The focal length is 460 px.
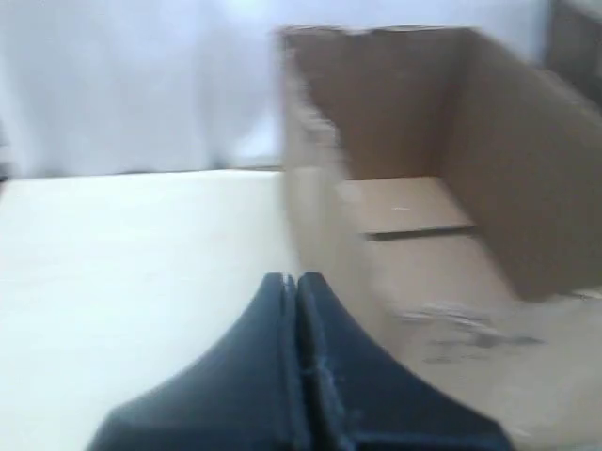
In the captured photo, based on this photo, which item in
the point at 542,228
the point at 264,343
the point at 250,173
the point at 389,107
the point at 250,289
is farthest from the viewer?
the point at 250,173

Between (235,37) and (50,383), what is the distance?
373 mm

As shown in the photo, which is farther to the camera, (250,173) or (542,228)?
(250,173)

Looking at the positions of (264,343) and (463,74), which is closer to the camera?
(264,343)

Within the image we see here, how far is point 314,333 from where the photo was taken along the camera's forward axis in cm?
8.6

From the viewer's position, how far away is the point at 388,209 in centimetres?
55.5

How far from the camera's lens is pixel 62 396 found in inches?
14.80

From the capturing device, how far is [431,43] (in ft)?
1.599

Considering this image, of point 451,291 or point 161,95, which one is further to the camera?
point 161,95

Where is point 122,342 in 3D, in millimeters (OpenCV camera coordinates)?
(-157, 123, 415)

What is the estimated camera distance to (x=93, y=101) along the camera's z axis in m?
0.521

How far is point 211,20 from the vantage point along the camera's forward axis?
48.4cm

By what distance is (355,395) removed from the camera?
6.4 centimetres

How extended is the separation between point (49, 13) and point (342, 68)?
0.958 ft

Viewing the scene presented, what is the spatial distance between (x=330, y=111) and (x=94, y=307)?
12.38 inches

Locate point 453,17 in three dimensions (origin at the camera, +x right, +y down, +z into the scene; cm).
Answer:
(17.5, -21.2, 52.8)

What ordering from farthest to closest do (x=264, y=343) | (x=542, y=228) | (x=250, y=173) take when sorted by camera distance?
(x=250, y=173), (x=542, y=228), (x=264, y=343)

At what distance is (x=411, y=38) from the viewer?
47.9 centimetres

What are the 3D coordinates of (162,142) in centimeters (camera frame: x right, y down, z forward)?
(-16.8, -7.7, 57.2)

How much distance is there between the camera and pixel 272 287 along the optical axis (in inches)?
4.12

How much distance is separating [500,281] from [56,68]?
508 millimetres

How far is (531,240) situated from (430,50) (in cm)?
21.9

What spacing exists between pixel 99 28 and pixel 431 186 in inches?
16.43
